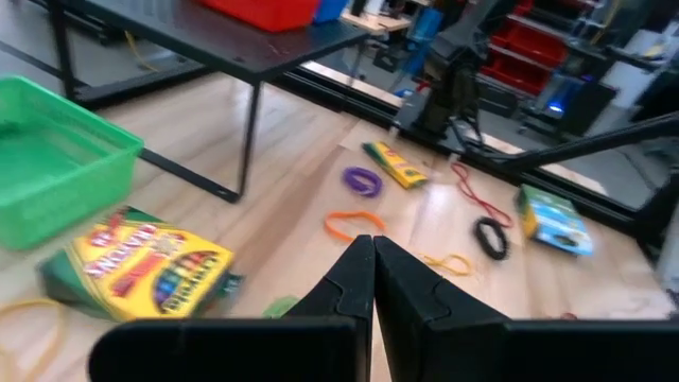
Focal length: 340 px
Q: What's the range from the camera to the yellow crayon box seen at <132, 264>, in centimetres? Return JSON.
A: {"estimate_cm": 22.9}
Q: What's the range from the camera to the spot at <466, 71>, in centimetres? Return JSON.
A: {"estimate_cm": 49.5}
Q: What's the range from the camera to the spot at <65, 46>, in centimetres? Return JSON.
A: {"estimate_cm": 32.7}
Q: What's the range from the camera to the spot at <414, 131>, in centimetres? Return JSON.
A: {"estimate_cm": 56.3}
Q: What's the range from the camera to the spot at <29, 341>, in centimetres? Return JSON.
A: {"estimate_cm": 20.1}
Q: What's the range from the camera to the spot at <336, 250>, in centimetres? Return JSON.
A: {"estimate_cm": 33.1}
